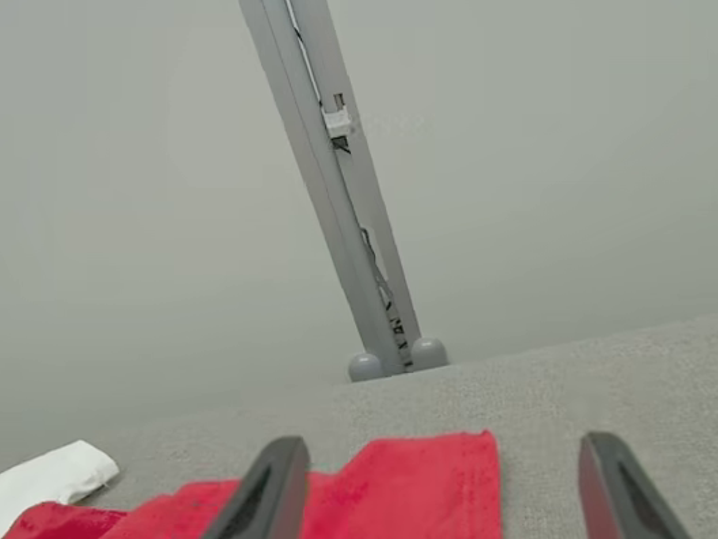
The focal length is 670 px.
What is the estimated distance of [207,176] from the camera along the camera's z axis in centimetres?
68.0

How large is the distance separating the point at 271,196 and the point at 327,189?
55mm

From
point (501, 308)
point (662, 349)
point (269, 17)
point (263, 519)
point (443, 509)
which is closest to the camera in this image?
point (263, 519)

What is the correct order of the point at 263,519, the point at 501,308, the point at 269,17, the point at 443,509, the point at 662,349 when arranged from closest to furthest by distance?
1. the point at 263,519
2. the point at 443,509
3. the point at 662,349
4. the point at 269,17
5. the point at 501,308

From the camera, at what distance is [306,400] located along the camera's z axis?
0.45 metres

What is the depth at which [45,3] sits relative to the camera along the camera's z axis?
629mm

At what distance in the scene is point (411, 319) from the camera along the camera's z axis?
731 mm

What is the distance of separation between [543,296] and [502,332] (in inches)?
2.43

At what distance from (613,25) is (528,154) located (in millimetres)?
130

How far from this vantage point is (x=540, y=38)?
0.59 meters

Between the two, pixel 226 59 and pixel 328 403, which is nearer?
pixel 328 403

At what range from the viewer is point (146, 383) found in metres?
0.79

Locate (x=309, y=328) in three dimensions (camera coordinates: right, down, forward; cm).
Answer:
(-5.3, 6.5, 73.9)

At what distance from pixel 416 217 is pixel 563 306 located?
18.4cm

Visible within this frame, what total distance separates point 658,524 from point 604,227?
61.7 centimetres

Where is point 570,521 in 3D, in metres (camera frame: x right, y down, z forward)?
(0.091, 0.109, 0.277)

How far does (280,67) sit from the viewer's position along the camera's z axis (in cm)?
63.4

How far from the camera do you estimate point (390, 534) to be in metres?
0.27

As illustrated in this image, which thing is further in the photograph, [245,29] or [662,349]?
[245,29]

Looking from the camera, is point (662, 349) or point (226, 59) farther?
point (226, 59)

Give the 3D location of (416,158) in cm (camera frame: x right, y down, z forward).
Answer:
(5.6, -10.5, 65.5)

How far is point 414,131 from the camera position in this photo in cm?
64.5

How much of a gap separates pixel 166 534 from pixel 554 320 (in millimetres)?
493
